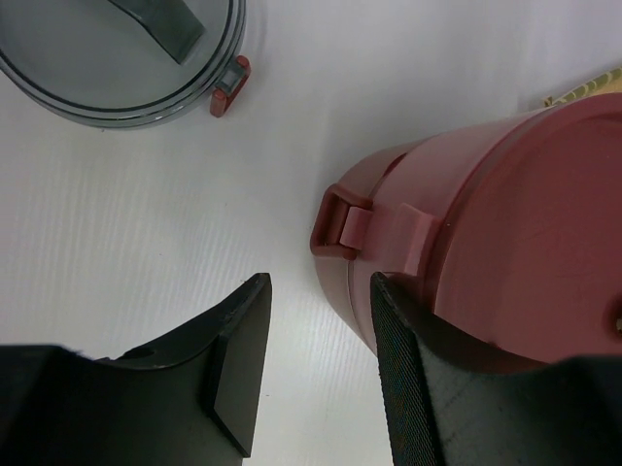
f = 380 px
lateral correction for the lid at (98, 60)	123 mm to the left
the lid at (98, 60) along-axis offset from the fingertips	125 mm
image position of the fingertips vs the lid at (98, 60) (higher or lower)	lower
